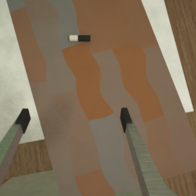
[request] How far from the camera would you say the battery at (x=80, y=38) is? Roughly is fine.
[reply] About 38 cm
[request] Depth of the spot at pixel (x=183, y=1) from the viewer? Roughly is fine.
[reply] About 136 cm
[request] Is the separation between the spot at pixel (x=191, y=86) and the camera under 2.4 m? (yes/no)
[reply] Yes
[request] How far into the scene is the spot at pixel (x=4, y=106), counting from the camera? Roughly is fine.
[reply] About 37 cm
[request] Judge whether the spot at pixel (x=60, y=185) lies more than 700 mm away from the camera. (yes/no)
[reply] No
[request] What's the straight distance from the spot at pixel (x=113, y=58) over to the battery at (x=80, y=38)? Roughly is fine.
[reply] About 9 cm
